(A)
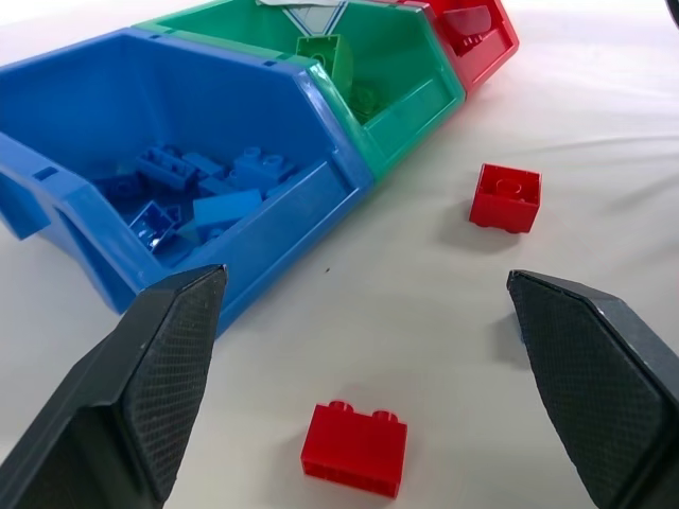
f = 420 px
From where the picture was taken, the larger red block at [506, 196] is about twenty-three centimetres away.
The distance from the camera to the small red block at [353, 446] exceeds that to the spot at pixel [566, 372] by six centimetres.
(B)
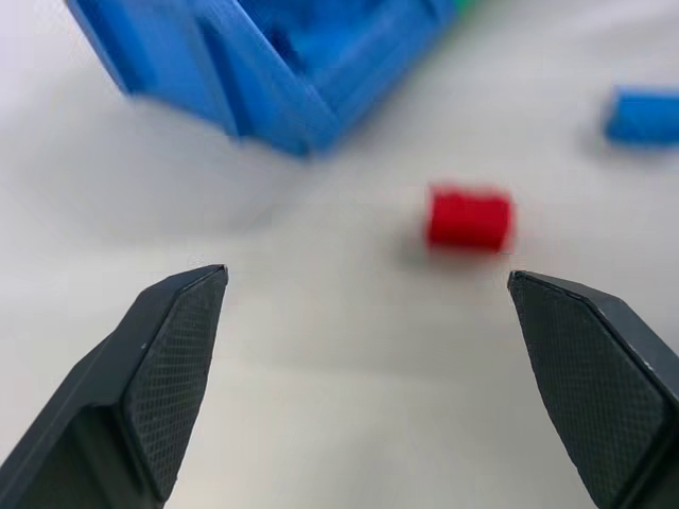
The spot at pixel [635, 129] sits eighteen centimetres from the camera.
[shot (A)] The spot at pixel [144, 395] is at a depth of six centimetres.
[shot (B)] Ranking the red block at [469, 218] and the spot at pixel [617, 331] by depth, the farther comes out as the red block at [469, 218].
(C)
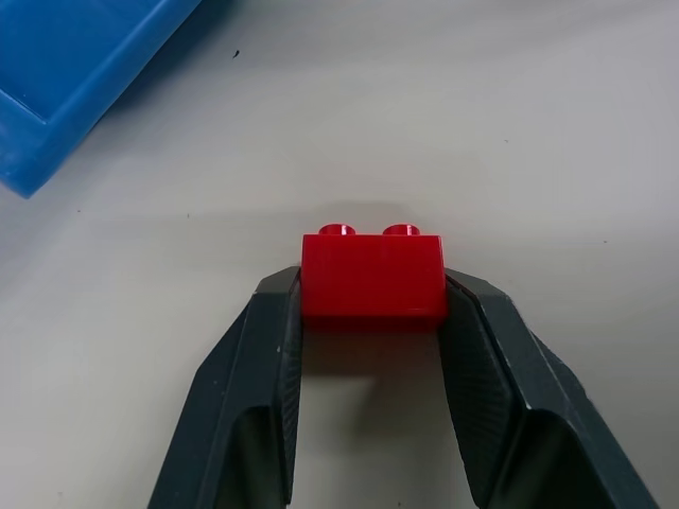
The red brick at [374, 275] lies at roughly nine centimetres from the camera.
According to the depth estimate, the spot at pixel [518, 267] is ten centimetres from the camera.
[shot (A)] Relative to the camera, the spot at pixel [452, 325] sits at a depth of nineteen centimetres.
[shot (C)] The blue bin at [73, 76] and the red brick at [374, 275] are eight centimetres apart.
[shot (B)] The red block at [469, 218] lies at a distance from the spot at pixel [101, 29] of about twenty-one centimetres.
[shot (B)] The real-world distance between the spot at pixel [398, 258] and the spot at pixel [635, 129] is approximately twelve centimetres.
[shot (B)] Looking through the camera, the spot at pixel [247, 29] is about fifteen centimetres away.
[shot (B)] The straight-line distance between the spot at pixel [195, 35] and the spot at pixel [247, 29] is three centimetres.
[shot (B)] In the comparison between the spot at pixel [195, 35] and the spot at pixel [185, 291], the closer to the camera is the spot at pixel [185, 291].
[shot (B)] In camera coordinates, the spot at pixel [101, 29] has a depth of twenty-one centimetres.
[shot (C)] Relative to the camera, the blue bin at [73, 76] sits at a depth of ten centimetres.
